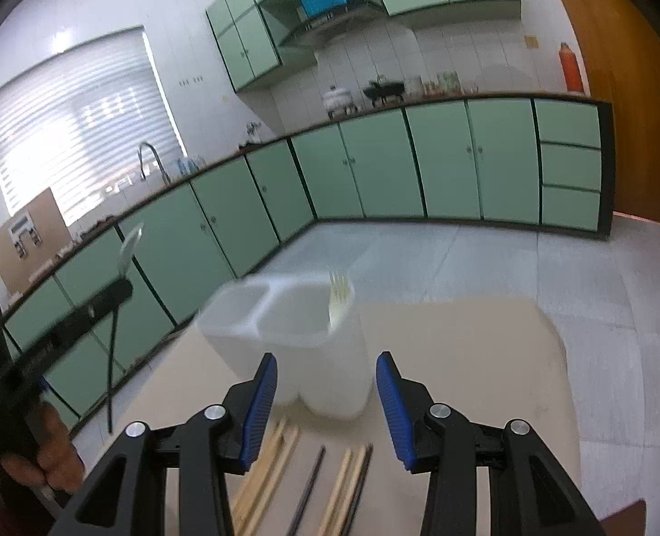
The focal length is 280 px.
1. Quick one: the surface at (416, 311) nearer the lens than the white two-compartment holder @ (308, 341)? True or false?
false
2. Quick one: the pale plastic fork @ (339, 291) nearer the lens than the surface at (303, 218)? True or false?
true
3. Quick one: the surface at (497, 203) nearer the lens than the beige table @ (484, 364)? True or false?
false
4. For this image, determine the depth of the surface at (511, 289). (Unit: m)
0.957 meters
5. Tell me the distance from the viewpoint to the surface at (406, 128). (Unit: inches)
54.3 inches
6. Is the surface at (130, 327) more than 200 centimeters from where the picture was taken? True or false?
false
